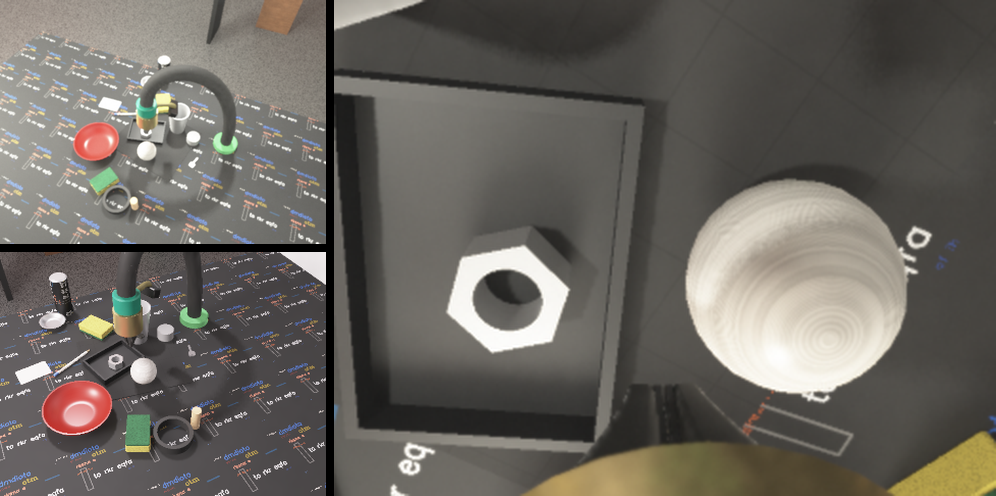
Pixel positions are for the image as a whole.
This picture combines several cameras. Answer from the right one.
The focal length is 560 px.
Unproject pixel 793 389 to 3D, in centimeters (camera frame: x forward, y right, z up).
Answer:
(17.6, 3.8, -4.2)

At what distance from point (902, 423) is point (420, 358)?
0.701 ft

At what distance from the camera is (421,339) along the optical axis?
223 millimetres

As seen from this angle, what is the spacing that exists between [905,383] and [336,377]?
0.24 meters

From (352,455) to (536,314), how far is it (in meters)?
0.12

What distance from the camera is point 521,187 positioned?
20.3cm

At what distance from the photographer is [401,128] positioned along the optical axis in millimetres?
190

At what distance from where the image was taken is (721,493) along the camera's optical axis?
5.9cm

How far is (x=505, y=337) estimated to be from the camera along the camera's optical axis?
203mm

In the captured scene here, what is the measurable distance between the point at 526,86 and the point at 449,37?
0.099 feet

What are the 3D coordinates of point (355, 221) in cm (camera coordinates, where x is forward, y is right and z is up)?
(19.6, -11.2, 1.0)

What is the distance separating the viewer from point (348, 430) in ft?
0.71

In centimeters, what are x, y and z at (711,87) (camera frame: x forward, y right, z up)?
(19.9, 1.6, 5.7)

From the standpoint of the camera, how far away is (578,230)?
0.693ft

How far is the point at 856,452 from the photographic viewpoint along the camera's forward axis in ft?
0.89

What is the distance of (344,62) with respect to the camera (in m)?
0.18
